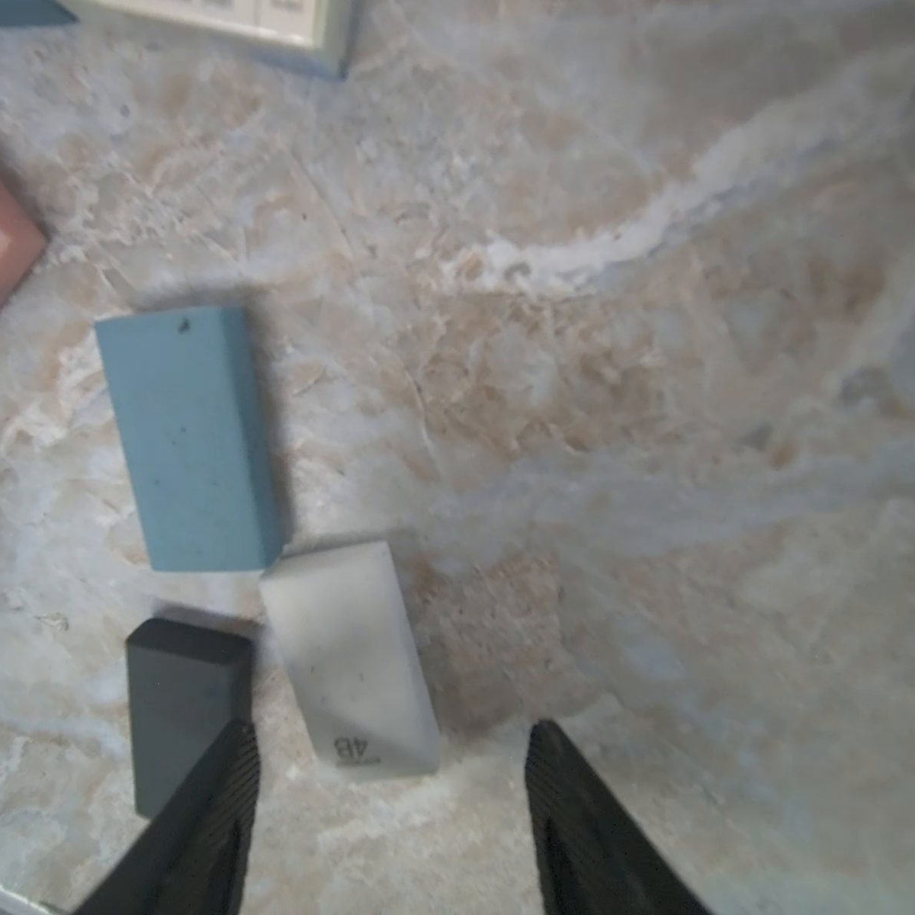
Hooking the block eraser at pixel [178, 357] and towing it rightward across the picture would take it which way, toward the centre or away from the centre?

toward the centre

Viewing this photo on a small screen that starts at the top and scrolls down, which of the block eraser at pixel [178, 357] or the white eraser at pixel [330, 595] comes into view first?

the block eraser

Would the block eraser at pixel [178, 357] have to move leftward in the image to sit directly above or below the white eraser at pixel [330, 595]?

no

